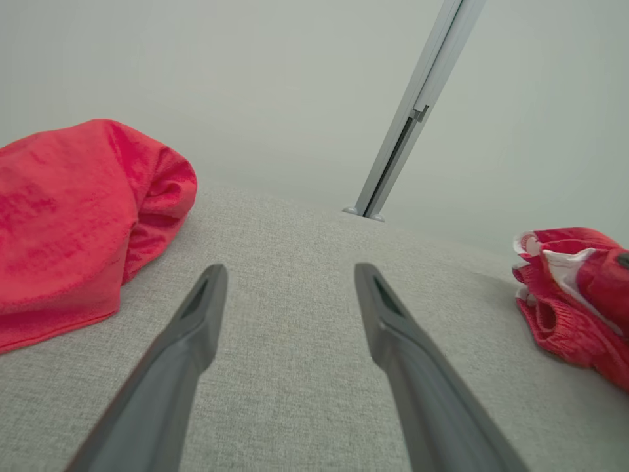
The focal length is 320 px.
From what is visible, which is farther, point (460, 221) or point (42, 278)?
point (460, 221)

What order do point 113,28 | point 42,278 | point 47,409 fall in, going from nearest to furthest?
point 47,409 → point 42,278 → point 113,28

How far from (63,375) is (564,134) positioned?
3.012 ft

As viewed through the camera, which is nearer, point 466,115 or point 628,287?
point 628,287

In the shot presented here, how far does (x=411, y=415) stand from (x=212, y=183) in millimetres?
387

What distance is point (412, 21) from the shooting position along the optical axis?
0.602 metres

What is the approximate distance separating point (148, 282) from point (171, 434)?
187 millimetres

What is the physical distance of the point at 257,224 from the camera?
1.110ft

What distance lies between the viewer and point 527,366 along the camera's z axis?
271mm

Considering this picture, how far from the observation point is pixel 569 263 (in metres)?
0.293

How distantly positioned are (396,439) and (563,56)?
2.555 ft

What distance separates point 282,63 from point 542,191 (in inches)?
25.95

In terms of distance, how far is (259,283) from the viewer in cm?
25.5

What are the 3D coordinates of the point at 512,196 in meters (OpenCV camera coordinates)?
(0.469, -0.094, 0.786)

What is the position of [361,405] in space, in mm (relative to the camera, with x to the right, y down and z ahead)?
(29, 104, 193)

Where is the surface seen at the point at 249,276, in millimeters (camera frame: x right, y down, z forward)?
(-52, 33, 259)

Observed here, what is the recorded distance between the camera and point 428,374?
0.066 meters

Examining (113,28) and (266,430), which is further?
(113,28)

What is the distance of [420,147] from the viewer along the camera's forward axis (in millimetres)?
723

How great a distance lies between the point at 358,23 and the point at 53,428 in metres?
0.694

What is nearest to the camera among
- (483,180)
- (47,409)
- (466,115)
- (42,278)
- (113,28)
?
(47,409)

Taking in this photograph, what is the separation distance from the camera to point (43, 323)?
0.164 meters

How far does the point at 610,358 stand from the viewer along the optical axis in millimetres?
278
